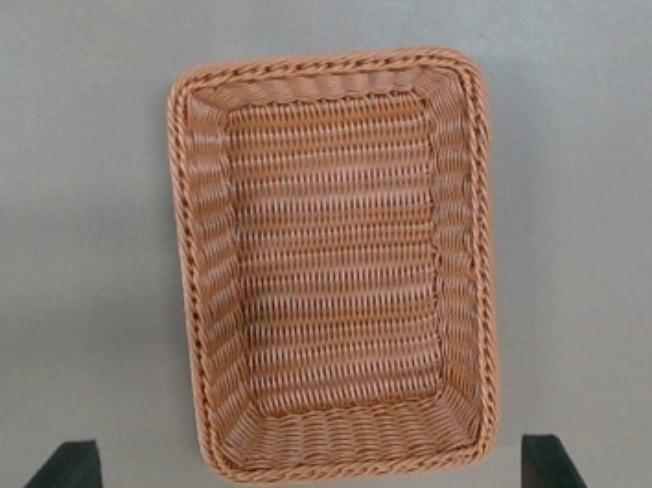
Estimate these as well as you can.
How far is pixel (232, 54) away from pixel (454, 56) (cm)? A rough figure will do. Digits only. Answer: 18
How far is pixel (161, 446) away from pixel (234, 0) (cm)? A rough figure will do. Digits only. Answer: 39
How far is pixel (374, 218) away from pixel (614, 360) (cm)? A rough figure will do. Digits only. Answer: 25
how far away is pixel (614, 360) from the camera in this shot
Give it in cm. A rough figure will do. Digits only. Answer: 62
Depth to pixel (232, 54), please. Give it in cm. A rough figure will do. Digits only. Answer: 58
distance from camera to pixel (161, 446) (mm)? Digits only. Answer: 651
